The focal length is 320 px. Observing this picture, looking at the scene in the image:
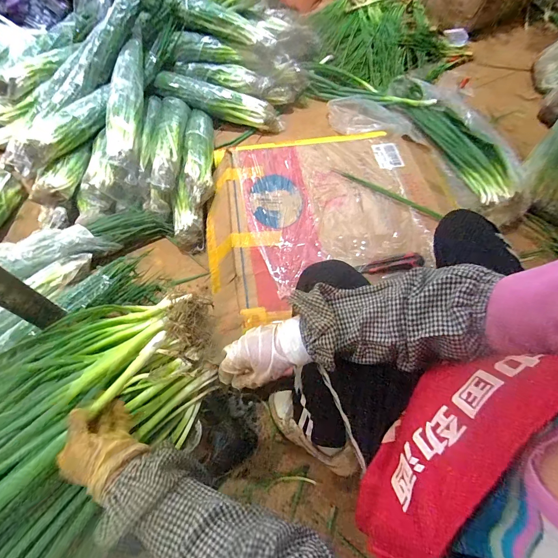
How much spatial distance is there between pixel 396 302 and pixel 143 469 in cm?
32.3

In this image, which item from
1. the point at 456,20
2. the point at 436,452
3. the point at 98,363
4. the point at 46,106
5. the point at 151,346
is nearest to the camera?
the point at 436,452

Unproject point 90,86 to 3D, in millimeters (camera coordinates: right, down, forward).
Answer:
(-639, -654, 1077)

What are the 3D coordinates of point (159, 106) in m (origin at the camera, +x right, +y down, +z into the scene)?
(-0.435, -0.630, 1.158)

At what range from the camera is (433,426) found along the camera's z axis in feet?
0.901

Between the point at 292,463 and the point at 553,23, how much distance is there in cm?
221.2

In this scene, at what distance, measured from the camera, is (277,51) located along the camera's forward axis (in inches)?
47.97

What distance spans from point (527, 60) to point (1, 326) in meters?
2.205

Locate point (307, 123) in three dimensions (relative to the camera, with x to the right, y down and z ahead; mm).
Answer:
(124, -676, 1386)

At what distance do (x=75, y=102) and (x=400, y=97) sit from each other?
1206mm

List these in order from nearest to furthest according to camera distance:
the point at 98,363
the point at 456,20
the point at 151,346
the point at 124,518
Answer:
the point at 124,518 → the point at 151,346 → the point at 98,363 → the point at 456,20

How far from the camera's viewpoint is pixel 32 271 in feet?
2.876

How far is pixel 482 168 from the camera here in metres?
1.091

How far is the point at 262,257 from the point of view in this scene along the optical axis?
31.92 inches

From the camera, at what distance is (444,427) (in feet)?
0.864

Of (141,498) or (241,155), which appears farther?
(241,155)

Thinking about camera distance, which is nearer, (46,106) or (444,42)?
(46,106)

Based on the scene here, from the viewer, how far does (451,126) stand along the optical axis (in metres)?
1.168

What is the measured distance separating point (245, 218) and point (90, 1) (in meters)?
1.503

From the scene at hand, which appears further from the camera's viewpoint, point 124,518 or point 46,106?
point 46,106

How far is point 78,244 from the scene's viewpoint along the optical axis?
91.4 cm

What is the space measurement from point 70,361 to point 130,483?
27.9 cm

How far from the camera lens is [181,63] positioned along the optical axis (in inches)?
47.80
